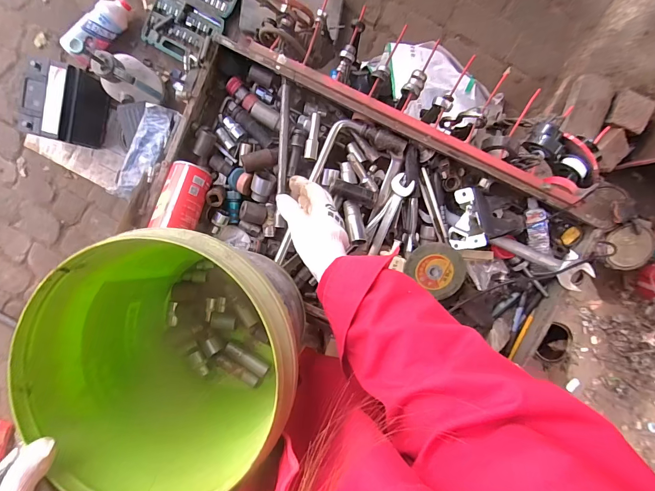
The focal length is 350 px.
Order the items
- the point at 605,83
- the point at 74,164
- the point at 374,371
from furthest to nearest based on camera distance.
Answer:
1. the point at 74,164
2. the point at 605,83
3. the point at 374,371

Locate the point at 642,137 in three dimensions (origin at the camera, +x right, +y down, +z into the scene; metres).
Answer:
(0.967, -0.332, 1.070)

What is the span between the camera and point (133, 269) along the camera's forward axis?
416 mm

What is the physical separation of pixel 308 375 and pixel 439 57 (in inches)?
38.15

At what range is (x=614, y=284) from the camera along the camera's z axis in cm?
122.3

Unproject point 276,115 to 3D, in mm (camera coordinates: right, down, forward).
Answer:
(-84, -216, 578)

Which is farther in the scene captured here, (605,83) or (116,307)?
(605,83)

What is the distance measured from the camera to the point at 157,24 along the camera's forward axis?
1153 mm

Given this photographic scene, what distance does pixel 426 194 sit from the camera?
22.95 inches

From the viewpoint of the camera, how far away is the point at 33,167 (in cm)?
124.7

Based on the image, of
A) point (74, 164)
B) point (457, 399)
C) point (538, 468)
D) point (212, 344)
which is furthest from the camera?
point (74, 164)

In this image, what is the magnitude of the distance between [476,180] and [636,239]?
0.814 meters

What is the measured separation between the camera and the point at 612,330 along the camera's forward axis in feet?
4.175

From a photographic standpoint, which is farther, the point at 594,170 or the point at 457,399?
the point at 594,170

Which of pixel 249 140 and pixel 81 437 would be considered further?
pixel 249 140

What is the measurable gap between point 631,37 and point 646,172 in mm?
423

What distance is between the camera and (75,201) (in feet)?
4.061

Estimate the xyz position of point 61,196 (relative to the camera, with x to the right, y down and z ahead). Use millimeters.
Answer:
(-957, -178, 1256)

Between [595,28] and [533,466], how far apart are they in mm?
1370

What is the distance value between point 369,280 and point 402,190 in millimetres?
226

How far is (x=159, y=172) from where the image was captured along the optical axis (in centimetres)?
55.9

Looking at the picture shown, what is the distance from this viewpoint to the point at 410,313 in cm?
37.9

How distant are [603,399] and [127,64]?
199.8 centimetres
